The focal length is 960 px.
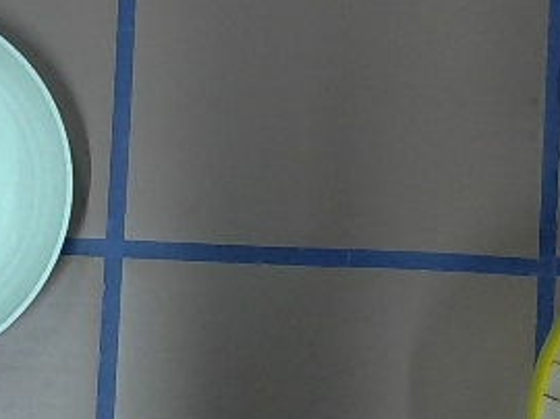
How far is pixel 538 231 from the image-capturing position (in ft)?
1.829

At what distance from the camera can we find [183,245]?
1.754 ft

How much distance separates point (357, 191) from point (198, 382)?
0.457 feet

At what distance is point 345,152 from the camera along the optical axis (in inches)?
21.49

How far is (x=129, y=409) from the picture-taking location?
53.1 centimetres

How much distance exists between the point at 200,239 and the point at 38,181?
0.313ft

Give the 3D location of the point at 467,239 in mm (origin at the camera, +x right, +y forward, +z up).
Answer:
(104, 553, -17)

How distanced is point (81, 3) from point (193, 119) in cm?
9.1

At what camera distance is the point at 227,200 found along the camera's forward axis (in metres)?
0.538

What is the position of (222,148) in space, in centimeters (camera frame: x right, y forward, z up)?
(-3.2, 53.8, 3.4)

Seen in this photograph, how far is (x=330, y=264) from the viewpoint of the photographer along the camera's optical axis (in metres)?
0.544

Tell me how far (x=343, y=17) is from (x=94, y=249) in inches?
7.56

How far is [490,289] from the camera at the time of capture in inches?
21.81

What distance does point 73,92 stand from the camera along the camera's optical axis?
1.731 ft

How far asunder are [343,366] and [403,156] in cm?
12.2

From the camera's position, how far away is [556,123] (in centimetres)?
56.0

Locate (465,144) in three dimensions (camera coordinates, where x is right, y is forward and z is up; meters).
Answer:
(0.104, 0.554, 0.037)

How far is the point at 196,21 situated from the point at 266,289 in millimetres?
156
